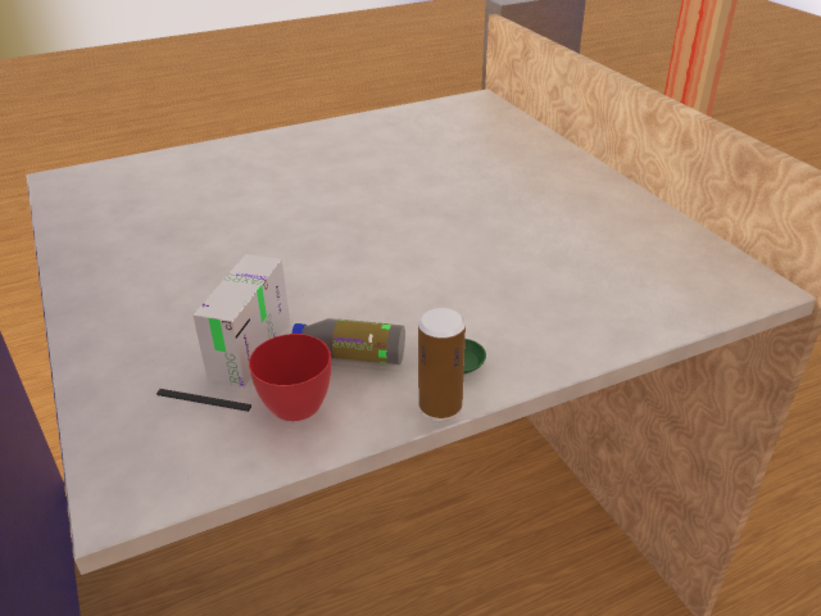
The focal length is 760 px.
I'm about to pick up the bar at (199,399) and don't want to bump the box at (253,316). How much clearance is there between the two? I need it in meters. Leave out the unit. 0.031
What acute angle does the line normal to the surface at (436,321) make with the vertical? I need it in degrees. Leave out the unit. 0
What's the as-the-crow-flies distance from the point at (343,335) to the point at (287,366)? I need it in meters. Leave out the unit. 0.079
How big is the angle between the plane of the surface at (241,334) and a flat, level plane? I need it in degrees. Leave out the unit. 89
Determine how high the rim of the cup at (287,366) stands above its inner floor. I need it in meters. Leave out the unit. 0.069
